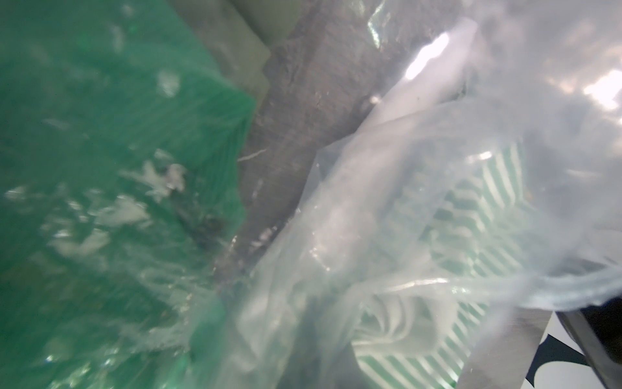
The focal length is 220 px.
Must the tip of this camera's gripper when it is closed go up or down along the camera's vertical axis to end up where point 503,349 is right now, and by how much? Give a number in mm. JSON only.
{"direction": "down", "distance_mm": 195}

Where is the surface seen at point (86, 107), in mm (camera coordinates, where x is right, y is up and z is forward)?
(-64, 22, 62)

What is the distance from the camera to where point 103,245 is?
0.254ft

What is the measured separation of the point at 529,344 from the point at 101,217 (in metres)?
0.689

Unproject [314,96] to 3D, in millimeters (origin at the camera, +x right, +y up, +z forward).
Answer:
(2, 44, 108)

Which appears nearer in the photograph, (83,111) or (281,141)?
(83,111)

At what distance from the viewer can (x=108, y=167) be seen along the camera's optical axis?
0.226 feet

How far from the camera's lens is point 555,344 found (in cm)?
47.1

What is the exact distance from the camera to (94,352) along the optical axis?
0.087 m

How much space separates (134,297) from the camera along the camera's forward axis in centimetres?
9.1

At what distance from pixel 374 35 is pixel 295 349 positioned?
140mm

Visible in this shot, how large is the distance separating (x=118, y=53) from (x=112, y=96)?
11mm

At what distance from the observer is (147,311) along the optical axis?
3.73 inches

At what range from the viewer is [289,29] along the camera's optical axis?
0.093 metres

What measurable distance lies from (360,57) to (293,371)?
0.428 feet

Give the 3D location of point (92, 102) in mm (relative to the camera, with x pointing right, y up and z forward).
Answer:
(-63, 24, 62)

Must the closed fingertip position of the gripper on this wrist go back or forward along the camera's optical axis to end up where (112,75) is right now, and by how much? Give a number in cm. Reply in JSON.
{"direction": "back", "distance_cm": 3.3}

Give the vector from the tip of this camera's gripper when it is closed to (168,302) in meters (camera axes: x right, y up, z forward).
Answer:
(-0.065, 0.003, 0.003)

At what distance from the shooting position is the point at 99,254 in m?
0.078

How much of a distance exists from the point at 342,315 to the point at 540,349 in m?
0.672

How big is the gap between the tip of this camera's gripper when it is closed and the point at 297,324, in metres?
0.015

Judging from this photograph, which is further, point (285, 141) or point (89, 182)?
point (285, 141)

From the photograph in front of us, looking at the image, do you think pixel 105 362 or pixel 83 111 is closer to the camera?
pixel 83 111

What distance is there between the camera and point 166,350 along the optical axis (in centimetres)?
10.2
